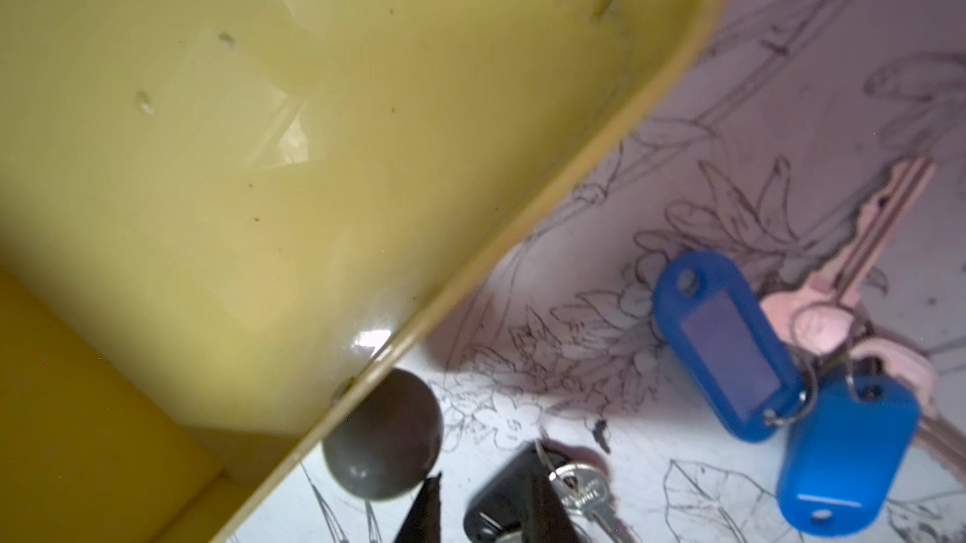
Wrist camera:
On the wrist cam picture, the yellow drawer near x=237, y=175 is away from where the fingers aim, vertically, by 6.2 cm up.
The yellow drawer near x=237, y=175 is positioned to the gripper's left.
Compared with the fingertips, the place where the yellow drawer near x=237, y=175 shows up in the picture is higher.
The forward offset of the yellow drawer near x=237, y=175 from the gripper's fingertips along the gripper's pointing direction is 5.0 cm.
